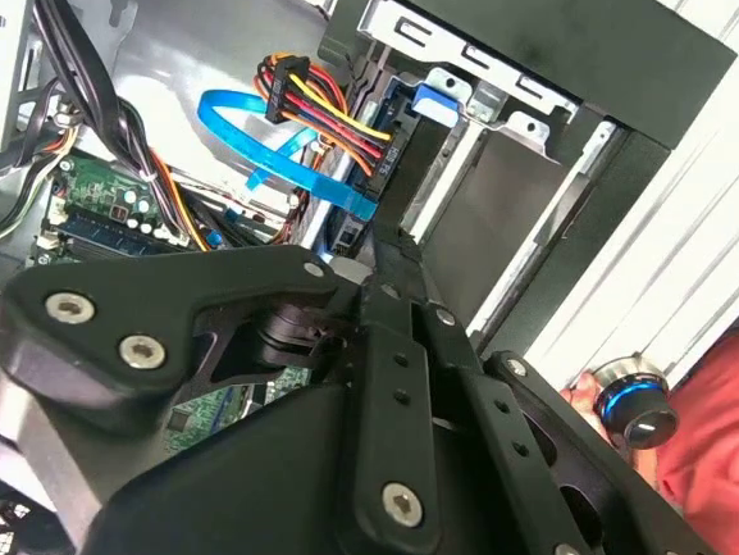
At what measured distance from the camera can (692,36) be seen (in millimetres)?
172

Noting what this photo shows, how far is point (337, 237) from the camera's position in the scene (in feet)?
0.696

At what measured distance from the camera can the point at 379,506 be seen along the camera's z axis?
0.208 ft

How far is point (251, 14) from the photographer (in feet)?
1.012

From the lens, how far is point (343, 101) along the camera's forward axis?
0.809 ft

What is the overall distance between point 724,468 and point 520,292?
59.7 cm

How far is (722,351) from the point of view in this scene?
26.74 inches

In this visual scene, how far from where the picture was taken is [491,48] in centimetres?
16.8

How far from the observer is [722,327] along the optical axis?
0.455 m

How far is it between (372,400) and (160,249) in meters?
0.294

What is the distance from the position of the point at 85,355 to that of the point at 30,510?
1.221 ft

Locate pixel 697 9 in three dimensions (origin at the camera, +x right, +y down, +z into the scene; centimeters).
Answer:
(21.2, -17.3, 33.3)

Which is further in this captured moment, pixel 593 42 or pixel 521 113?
pixel 521 113

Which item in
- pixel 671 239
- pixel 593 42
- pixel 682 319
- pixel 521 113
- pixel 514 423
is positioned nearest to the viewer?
pixel 514 423

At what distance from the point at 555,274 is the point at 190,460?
173 mm

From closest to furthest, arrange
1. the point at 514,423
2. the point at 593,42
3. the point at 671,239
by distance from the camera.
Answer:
1. the point at 514,423
2. the point at 593,42
3. the point at 671,239

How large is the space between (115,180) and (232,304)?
28.0cm

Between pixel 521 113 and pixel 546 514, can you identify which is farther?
pixel 521 113

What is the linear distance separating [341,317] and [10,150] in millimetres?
229

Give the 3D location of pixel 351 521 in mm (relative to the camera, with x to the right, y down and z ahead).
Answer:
(-2, 30, 61)

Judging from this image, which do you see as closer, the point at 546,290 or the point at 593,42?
the point at 593,42

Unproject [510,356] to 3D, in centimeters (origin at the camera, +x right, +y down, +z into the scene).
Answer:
(3.5, 2.0, 12.9)

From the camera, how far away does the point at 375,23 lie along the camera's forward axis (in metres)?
0.165
